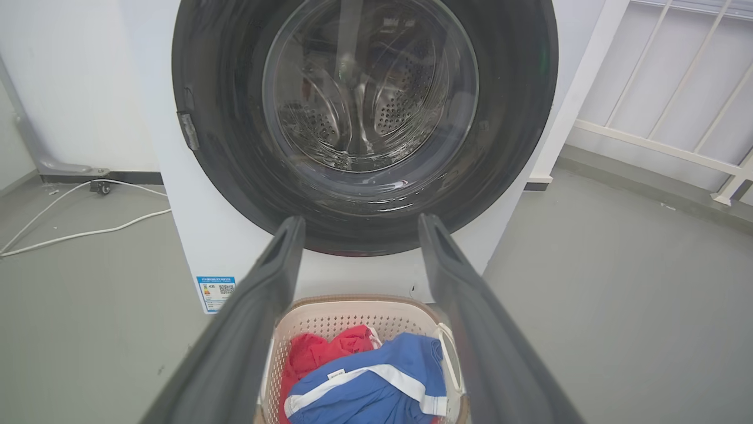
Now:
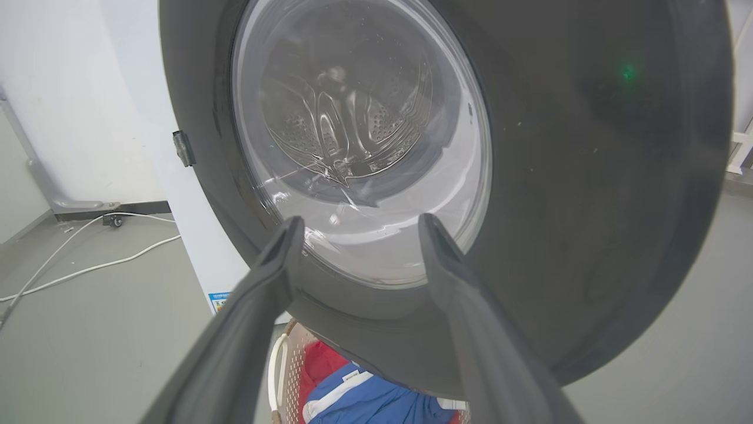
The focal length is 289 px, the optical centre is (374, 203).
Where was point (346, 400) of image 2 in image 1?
[330, 397]
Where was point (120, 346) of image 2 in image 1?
[100, 319]
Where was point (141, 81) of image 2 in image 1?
[146, 51]
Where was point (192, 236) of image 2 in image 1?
[185, 217]
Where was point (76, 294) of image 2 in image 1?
[57, 260]
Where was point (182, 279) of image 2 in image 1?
[169, 255]
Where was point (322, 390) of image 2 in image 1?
[305, 384]
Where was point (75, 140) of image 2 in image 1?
[68, 100]
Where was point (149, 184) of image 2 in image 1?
[142, 153]
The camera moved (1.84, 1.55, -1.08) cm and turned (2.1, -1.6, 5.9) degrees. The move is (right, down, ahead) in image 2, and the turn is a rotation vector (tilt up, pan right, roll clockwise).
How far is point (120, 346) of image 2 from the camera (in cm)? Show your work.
Match in image 1: (100, 319)
Lens distortion: too large to triangulate
Estimated depth ≈ 61.4 cm
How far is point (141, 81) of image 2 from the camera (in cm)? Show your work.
Match in image 1: (146, 51)
Lens distortion: too large to triangulate
Estimated depth ≈ 35.8 cm
